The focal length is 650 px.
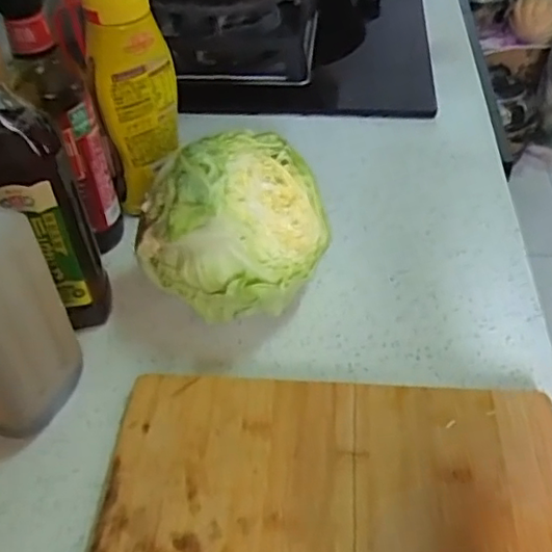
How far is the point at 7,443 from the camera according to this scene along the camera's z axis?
1.570 feet

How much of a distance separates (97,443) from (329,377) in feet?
0.59

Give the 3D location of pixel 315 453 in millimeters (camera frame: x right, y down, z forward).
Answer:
(26, 119, 442)

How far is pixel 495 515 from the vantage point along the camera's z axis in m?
0.41

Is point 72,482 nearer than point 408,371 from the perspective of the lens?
Yes

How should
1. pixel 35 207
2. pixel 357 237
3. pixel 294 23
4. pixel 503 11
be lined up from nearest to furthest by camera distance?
1. pixel 35 207
2. pixel 357 237
3. pixel 294 23
4. pixel 503 11

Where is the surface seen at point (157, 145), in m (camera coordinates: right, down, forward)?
(-0.112, -0.123, 0.604)

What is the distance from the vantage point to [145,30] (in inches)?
20.59

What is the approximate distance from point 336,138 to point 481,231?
0.693ft

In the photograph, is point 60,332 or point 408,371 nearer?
point 60,332

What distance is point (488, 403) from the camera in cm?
47.0

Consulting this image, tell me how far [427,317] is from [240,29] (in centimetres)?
51.3

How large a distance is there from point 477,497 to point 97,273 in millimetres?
329

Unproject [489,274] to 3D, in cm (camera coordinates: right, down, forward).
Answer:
(18.7, -0.1, 57.3)

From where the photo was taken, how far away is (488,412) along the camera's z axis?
1.534 feet

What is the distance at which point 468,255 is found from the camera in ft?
1.94

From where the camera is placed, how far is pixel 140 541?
0.41 m

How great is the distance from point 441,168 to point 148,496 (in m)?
0.46

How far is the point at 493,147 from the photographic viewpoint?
2.363ft

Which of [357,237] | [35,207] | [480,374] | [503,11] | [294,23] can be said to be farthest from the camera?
[503,11]

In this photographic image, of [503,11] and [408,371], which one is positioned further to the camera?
[503,11]

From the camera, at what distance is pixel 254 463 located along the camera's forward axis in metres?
0.44

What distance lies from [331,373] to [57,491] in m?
0.21
